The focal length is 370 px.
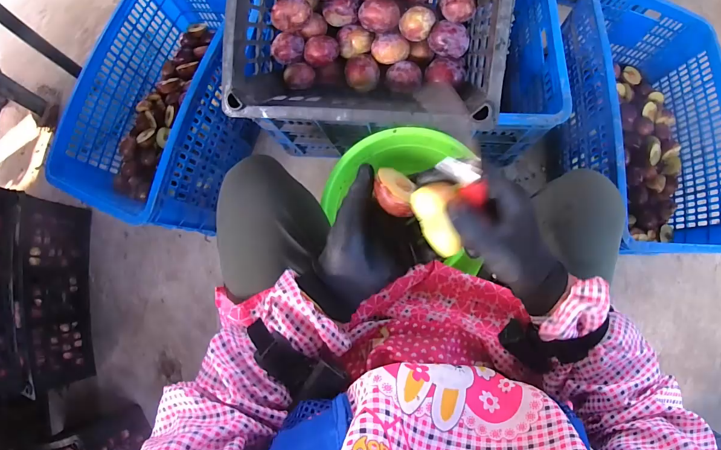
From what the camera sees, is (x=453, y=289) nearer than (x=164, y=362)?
Yes

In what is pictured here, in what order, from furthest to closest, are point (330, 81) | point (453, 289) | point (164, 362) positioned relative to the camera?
point (164, 362), point (330, 81), point (453, 289)

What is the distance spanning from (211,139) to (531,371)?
2.206 ft

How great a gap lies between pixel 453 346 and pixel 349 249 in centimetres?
14.7

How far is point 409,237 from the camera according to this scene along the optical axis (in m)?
0.391

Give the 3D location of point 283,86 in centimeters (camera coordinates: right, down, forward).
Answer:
(-13.1, -22.4, 57.0)

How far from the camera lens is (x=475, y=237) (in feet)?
0.872

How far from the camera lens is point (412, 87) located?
547 mm

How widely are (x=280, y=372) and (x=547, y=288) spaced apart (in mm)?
262

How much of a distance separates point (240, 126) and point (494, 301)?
63.7 cm

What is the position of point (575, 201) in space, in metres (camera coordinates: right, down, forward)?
(0.246, -0.027, 0.375)

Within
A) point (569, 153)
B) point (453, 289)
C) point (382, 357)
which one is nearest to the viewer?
point (382, 357)

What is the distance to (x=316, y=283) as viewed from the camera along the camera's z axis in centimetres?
35.7

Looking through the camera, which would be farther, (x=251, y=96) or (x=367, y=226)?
(x=251, y=96)

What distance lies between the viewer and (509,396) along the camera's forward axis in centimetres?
26.5

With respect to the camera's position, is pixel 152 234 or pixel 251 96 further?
pixel 152 234

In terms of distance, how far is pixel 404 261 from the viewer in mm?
387

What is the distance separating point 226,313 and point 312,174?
485 mm

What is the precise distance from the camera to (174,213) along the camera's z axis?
0.629 meters

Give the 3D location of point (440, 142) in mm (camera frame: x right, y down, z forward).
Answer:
(123, -129, 562)

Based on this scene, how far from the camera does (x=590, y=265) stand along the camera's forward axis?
0.381 metres

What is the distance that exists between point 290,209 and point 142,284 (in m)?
0.627

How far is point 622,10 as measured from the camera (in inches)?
21.61
